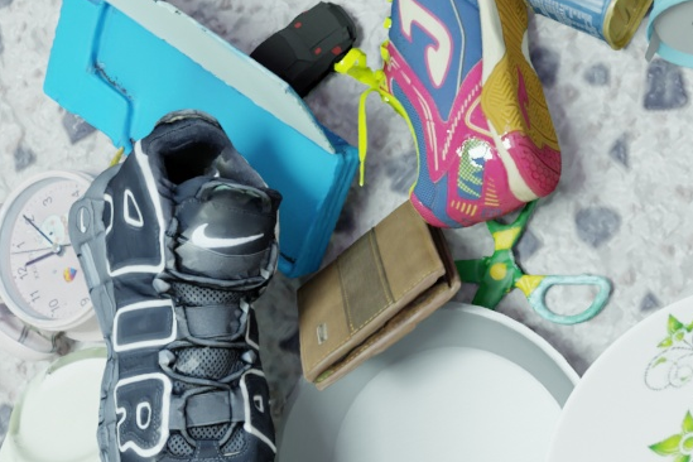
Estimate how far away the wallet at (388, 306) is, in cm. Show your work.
Edges: (300, 359), (446, 243)
True span ≈ 10.6 cm
Apparent span = √((446 - 300)² + (359 - 243)²) = 186 px
Focal length ≈ 1160 px
Distance = focal length × true span / apparent span = 1160 × 10.6 / 186 = 66.1 cm
